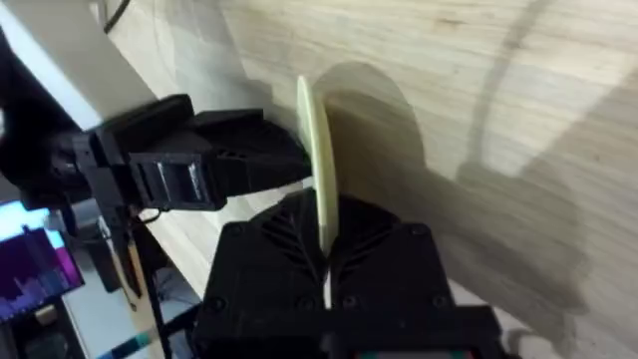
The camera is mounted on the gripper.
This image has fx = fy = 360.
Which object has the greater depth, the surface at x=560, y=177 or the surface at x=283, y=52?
the surface at x=283, y=52
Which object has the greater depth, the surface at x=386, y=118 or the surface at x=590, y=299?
the surface at x=386, y=118
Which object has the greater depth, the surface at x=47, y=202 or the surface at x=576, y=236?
the surface at x=47, y=202
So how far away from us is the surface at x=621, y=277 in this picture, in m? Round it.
0.13 metres
